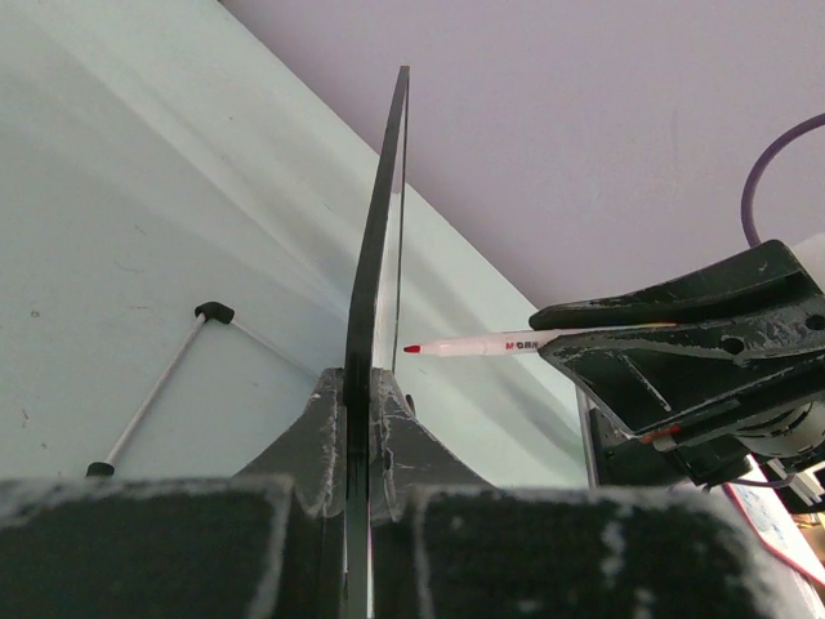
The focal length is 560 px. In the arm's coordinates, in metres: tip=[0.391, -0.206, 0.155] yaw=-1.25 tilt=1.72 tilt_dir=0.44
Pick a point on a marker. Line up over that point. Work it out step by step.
Marker: at (514, 342)
Where the gripper would land: (132, 588)
Gap right in the picture ≈ 0.086 m
Gap up in the picture ≈ 0.077 m
Picture right, in the arm's axes = (cos(yaw), sin(yaw)) = (cos(-1.25), sin(-1.25)) = (0.315, -0.949)
Picture up, in the arm's axes = (-sin(yaw), cos(yaw)) = (0.949, 0.315)
Move = gap right * picture right + gap up * picture up = 0.086 * (0.315, -0.949) + 0.077 * (0.949, 0.315) = (0.100, -0.057) m
Goal = tip + move = (0.391, -0.206) + (0.100, -0.057) = (0.491, -0.263) m
Distance to move = sqrt(0.100^2 + (-0.057)^2) = 0.115 m
Lined up before the move (within 0.02 m)? 0.115 >= 0.02, so no
